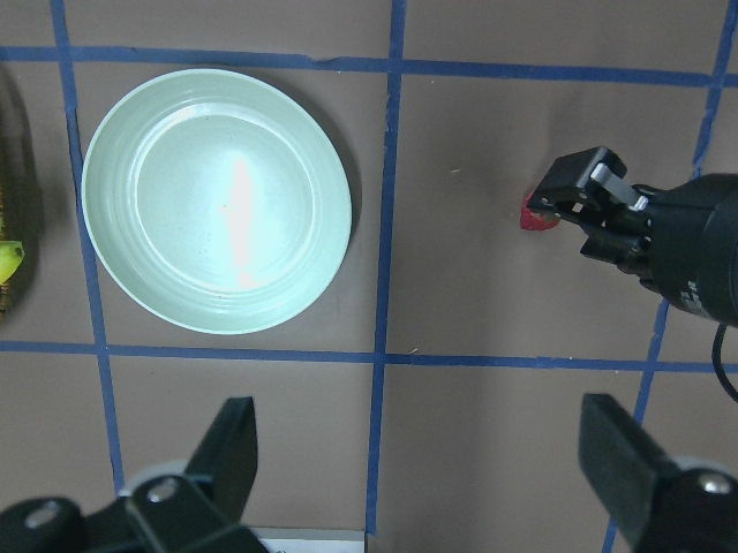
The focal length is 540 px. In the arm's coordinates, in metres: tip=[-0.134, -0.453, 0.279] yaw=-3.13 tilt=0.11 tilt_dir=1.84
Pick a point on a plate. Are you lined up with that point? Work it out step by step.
Plate: at (216, 201)
Spot straight below the gripper: (390, 215)
Gap right in the picture ≈ -0.135 m
Gap up in the picture ≈ 0.016 m
Picture right, in the arm's axes = (cos(yaw), sin(yaw)) = (cos(-3.13), sin(-3.13)) = (-1.000, -0.012)
Picture up, in the arm's axes = (-sin(yaw), cos(yaw)) = (0.012, -1.000)
Move = gap right × picture right + gap up × picture up = -0.135 × (-1.000, -0.012) + 0.016 × (0.012, -1.000) = (0.135, -0.014) m
Target = tip + move = (-0.134, -0.453) + (0.135, -0.014) = (0.001, -0.467) m
Distance to move = √(0.135² + (-0.014)²) = 0.136 m
Lined up (within 0.02 m)? 0.136 ≥ 0.02, so no
